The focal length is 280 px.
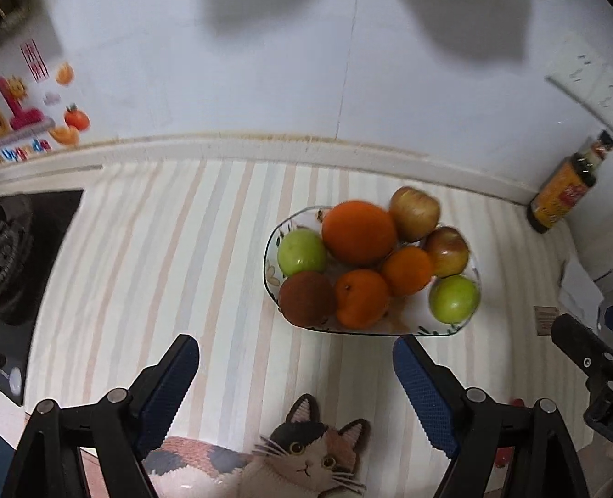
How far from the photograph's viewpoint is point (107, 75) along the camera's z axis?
26.7 cm

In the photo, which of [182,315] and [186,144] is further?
[186,144]

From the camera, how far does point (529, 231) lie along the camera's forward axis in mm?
398

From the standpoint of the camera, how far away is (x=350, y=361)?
0.29 m

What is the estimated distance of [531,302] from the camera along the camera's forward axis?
334mm

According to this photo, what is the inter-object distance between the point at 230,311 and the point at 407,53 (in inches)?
14.43

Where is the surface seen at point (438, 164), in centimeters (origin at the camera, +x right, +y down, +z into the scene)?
(20.6, -13.2, 39.1)

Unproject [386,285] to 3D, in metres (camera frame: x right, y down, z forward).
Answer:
(0.083, 0.037, 0.282)

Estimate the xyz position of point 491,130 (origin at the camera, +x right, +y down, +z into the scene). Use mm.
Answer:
(272, -175, 322)

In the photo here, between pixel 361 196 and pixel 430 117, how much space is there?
0.16 meters

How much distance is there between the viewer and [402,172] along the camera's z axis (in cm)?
41.4

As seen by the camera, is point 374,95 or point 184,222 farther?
point 184,222

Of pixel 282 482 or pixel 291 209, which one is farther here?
pixel 291 209

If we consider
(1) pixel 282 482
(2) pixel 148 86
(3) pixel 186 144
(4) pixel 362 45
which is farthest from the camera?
(3) pixel 186 144

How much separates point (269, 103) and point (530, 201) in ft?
1.62

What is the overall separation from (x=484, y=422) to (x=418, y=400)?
0.03 m

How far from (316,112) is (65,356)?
483 mm

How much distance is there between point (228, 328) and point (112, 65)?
0.39 metres

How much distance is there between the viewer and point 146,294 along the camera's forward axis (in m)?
0.31

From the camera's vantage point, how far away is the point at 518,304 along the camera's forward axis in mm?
332

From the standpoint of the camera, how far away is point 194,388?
267mm

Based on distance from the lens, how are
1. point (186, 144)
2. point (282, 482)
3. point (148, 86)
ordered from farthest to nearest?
point (186, 144), point (148, 86), point (282, 482)

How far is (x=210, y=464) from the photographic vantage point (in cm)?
22.6
